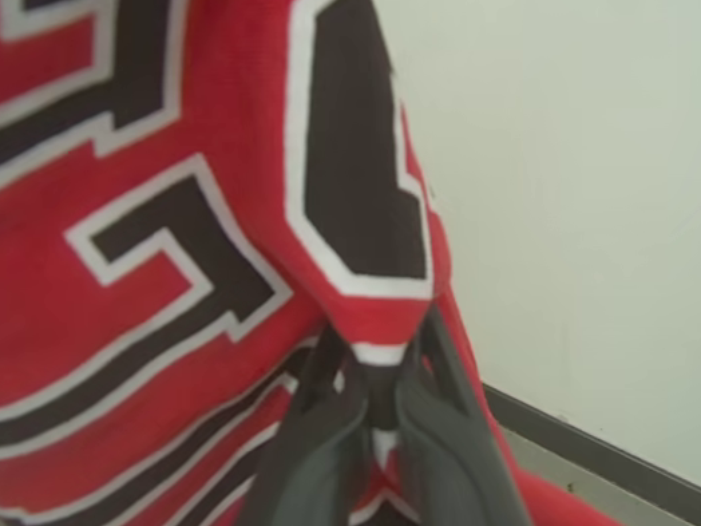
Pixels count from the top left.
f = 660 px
Q1. Quick one: depth of pixel [689, 256]?
A: 5.4 inches
B: 21.5 inches
C: 42.9 inches
D: 10.8 inches
A1. B

Q2. Where along the depth axis is pixel [697, 471], counting from the camera?
A: 15.6 inches
B: 24.3 inches
A2. B

Q3. Say whether pixel [698, 332] is located less than 50 inches from the camera that shot this.
A: No
B: Yes
A3. B

